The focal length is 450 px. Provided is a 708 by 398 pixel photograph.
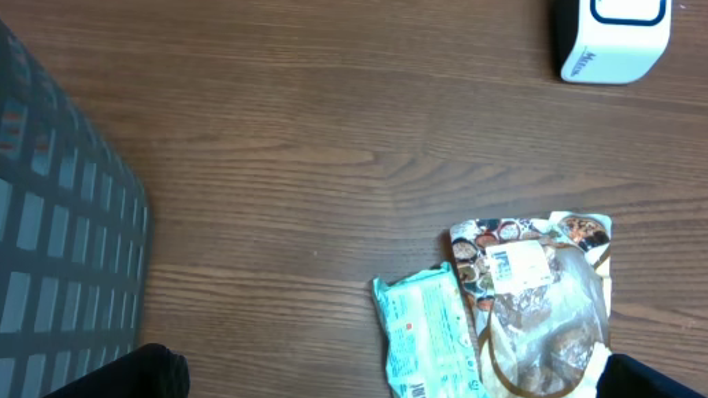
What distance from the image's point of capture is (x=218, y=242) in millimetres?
403

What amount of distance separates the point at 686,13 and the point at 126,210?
0.596 m

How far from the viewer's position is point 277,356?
37.7 centimetres

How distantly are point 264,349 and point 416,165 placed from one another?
0.213 metres

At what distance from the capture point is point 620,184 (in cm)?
42.0

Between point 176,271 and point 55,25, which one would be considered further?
point 55,25

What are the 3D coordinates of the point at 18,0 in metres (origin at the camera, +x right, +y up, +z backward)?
(-0.329, 0.195, -0.470)

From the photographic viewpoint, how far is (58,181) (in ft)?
0.777

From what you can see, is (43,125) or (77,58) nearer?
(43,125)

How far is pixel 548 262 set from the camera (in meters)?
0.364

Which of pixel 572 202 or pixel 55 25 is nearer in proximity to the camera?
pixel 572 202

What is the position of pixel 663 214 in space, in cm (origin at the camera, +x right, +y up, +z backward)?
(30.3, -1.5, -41.2)

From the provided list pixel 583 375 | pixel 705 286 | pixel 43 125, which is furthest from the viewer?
pixel 705 286

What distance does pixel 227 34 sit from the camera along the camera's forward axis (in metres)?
0.461

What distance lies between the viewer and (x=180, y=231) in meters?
0.406

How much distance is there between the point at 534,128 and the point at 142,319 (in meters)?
0.400

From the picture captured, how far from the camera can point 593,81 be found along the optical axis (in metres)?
0.442

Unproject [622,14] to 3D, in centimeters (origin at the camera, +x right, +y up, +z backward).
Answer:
(24.5, 16.9, -39.3)

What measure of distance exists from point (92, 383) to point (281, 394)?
32.2cm

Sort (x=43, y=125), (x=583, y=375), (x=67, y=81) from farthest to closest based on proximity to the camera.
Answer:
(x=67, y=81) → (x=583, y=375) → (x=43, y=125)

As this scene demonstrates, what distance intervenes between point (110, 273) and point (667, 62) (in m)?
0.557

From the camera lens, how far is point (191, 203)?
1.354ft

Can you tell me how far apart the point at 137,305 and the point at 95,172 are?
5.03 inches
